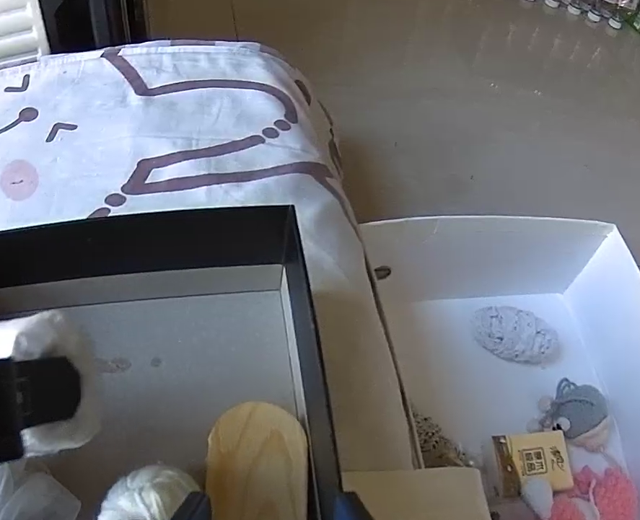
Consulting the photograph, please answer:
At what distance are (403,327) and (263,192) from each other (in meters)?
0.20

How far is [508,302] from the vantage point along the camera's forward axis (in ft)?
1.67

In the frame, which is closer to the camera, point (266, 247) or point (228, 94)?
point (266, 247)

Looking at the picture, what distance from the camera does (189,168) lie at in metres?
0.35

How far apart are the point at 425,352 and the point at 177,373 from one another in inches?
10.53

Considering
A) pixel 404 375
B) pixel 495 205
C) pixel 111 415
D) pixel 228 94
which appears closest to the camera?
pixel 111 415

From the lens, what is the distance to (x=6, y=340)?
0.13m

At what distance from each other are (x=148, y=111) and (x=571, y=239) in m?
0.38

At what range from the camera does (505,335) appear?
1.543ft

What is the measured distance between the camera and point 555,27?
1010 millimetres

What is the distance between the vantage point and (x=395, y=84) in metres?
0.75

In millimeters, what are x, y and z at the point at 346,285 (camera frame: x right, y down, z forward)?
(16, 15, 324)

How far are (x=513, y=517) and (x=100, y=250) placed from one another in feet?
1.16

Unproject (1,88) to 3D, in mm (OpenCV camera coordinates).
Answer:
(-267, -163, 392)

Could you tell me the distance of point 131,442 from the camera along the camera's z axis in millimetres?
235

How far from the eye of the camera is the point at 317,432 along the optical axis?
20.7 cm

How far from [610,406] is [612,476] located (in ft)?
0.24

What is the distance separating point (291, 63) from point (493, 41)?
401 mm

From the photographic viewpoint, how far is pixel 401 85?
2.458 feet

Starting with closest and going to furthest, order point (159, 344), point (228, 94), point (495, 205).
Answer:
point (159, 344) < point (228, 94) < point (495, 205)

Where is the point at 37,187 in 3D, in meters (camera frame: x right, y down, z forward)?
(-0.190, -0.058, 0.332)

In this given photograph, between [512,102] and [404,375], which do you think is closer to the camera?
[404,375]

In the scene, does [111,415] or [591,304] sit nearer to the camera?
[111,415]
